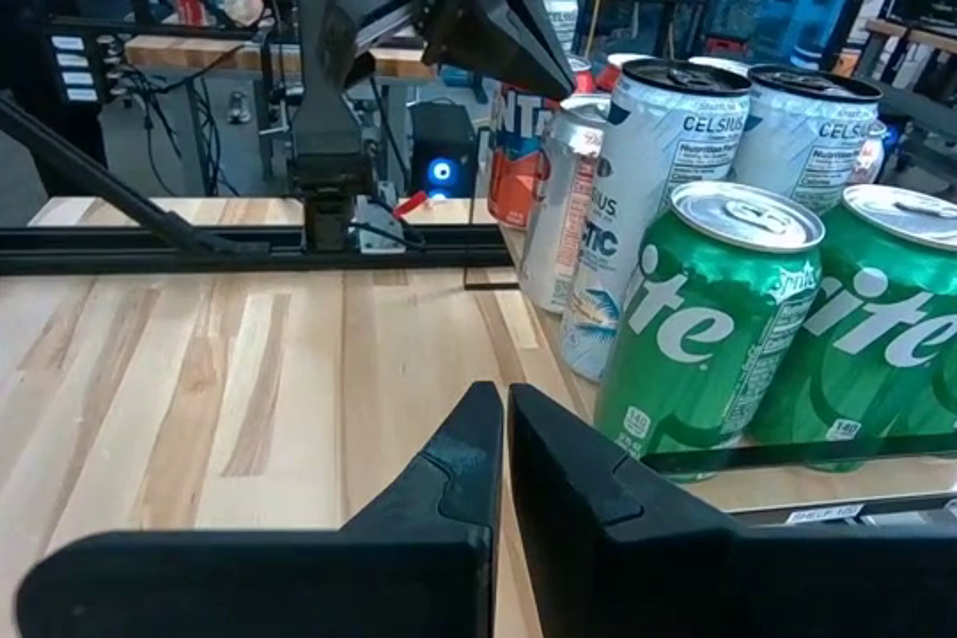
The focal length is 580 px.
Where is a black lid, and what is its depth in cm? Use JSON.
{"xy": [816, 85], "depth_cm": 23.9}
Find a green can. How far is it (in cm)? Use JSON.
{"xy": [725, 275], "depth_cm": 19.4}
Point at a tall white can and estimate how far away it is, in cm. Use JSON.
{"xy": [679, 100], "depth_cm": 22.1}
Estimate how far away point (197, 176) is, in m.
1.668
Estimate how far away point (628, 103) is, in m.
0.235
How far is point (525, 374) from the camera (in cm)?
53.3
